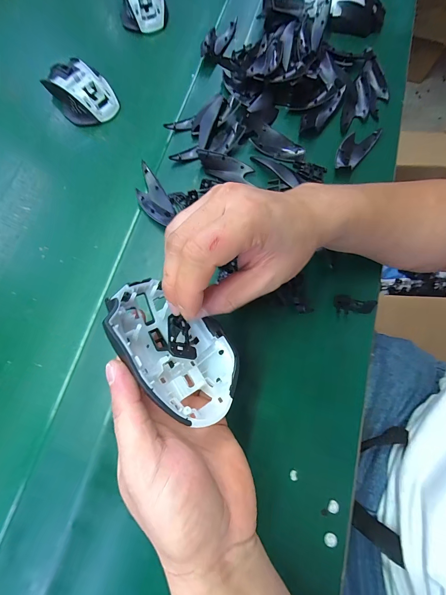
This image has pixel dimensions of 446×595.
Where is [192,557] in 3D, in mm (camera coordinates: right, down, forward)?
(-17, 138, 154)

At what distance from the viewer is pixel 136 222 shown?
336 millimetres

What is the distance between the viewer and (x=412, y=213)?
0.27m

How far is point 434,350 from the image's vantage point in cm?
67.0

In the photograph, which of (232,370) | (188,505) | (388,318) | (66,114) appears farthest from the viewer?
(388,318)

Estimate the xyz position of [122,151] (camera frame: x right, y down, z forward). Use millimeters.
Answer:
(-135, -195, 366)

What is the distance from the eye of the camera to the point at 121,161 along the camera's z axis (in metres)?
0.36

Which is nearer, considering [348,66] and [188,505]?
[188,505]

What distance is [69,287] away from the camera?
31.9 cm

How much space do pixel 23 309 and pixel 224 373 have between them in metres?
0.25

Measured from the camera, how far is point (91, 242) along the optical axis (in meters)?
0.33

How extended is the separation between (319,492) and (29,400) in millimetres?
301

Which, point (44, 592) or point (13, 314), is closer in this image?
point (44, 592)

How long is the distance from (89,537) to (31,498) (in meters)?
0.07

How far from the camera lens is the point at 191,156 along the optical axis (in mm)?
355

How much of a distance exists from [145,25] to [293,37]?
0.22 metres

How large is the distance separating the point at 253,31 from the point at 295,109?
0.441ft

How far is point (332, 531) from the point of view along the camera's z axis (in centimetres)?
27.3

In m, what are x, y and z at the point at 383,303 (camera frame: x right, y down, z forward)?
(0.372, 0.013, 0.672)

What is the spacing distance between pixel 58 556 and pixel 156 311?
9.20 inches

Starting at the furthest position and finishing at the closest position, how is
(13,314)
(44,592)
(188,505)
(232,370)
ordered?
(13,314)
(44,592)
(232,370)
(188,505)

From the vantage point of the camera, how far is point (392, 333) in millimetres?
694

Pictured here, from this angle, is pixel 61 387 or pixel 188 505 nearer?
pixel 188 505
